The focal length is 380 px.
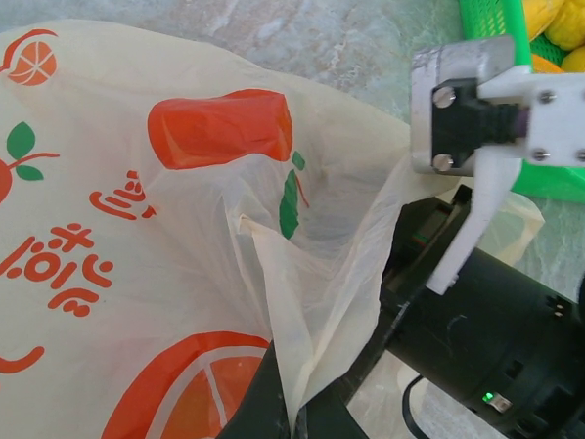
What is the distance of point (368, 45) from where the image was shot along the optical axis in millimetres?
395

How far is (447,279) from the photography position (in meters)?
0.123

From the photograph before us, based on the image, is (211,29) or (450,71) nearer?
(450,71)

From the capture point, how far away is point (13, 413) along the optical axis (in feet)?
0.542

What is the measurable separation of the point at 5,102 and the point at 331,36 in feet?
0.955

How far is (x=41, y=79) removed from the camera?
212mm

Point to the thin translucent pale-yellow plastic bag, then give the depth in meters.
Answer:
[120, 231], 0.204 meters

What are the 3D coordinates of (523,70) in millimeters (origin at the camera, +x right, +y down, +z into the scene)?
(61, -39, 101)

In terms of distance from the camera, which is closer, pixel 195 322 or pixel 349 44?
pixel 195 322

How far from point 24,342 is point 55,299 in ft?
0.074

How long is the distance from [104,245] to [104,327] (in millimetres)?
43

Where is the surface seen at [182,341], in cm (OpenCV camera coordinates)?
(-5.2, 5.8, 18.0)

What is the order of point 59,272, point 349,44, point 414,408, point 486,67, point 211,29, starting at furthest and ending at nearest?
point 349,44
point 211,29
point 414,408
point 59,272
point 486,67

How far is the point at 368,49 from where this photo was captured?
15.48 inches

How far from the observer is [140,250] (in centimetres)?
20.1

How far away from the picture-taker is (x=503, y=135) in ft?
0.338

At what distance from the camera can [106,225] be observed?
0.204 m

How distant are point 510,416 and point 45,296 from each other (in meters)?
0.205
